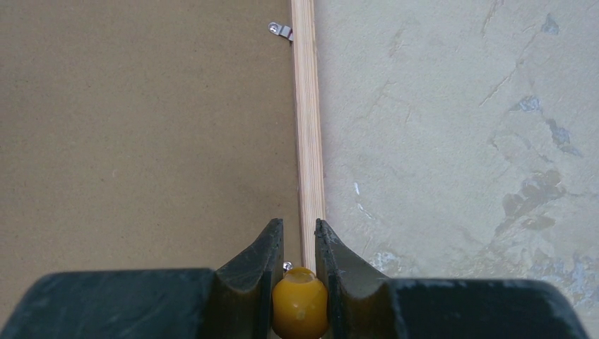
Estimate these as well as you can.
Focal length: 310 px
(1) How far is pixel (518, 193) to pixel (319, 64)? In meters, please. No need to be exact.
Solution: 0.19 meters
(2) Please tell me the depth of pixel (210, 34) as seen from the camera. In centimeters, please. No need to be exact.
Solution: 21 centimeters
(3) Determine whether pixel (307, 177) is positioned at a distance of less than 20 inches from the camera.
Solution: yes
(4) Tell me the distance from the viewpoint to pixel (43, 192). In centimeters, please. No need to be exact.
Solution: 19 centimeters
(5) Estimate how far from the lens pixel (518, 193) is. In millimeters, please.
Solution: 244 millimeters
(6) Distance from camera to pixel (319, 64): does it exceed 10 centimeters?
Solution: yes
